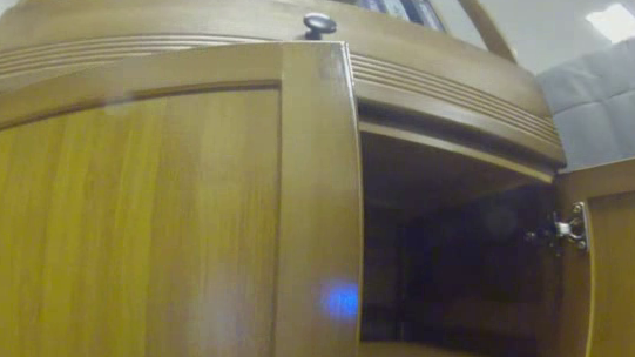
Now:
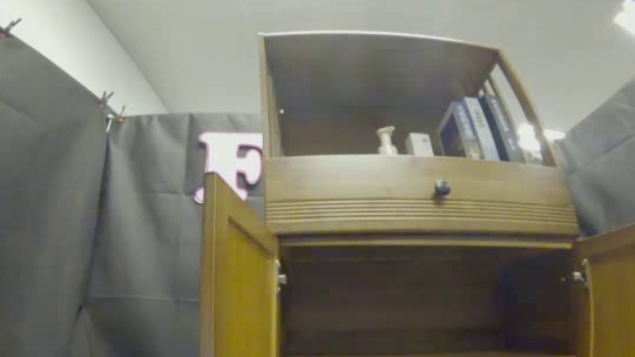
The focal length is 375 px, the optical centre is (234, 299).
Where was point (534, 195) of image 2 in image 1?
[494, 85]
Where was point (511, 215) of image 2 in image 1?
[453, 100]
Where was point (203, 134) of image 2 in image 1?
hidden
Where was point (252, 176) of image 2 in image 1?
hidden
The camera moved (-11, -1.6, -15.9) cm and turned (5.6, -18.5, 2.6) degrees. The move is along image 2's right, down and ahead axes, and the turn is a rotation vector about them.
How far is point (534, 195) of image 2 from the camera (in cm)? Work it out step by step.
Match in image 1: (494, 85)
Lens distortion: too large to triangulate
Depth ≈ 25.7 cm
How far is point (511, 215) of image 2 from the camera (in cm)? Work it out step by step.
Match in image 1: (453, 100)
Lens distortion: too large to triangulate
Depth ≈ 26.2 cm
